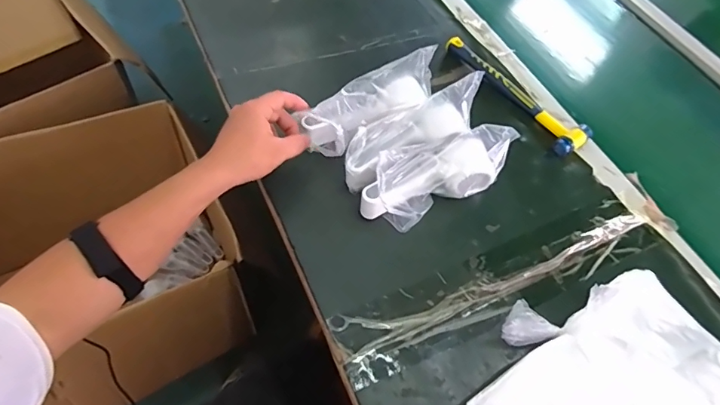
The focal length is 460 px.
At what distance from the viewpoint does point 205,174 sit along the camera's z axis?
0.460 meters

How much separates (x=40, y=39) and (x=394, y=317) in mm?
1235

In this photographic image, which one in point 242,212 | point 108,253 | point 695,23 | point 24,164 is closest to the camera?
point 108,253

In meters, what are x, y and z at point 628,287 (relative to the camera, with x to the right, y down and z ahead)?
(0.260, 0.082, 0.448)

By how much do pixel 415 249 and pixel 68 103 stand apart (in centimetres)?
91.2

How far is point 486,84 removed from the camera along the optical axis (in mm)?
659

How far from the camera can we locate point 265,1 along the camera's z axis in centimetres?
72.6

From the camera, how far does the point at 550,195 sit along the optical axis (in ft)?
1.901

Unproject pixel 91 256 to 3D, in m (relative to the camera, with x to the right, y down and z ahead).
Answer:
(-0.239, 0.048, 0.405)

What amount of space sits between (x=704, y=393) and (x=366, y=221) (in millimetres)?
355

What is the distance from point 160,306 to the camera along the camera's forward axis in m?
0.769

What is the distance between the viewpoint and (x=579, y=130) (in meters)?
0.614

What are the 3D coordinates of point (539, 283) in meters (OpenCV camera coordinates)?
(0.196, 0.089, 0.504)

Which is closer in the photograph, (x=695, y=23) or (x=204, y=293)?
(x=204, y=293)

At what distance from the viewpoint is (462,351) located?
18.04 inches

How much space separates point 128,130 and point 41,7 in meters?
0.513

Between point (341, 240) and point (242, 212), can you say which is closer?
point (341, 240)

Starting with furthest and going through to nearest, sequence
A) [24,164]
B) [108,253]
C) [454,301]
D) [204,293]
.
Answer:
[24,164] > [204,293] > [454,301] > [108,253]

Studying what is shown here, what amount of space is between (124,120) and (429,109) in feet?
2.416

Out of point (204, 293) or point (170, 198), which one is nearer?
point (170, 198)

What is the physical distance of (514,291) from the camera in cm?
49.6

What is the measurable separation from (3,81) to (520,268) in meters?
1.310

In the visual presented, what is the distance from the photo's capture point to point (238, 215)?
1.141 metres
